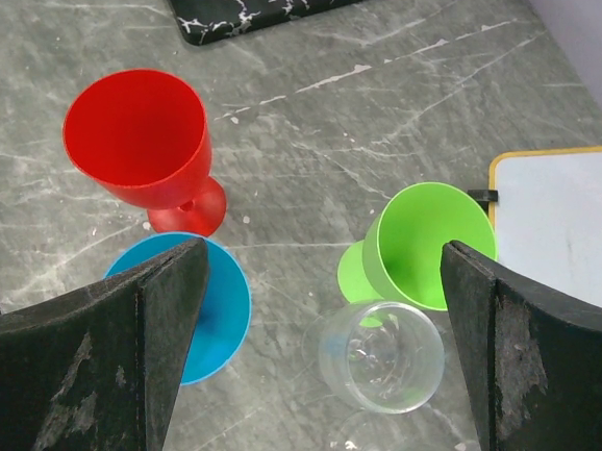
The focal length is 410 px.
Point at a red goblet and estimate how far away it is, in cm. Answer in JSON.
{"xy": [136, 135], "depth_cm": 30.3}
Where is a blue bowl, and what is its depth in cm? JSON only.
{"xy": [224, 318], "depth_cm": 28.1}
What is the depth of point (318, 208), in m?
0.43
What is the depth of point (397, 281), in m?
0.37
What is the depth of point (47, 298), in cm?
35.9
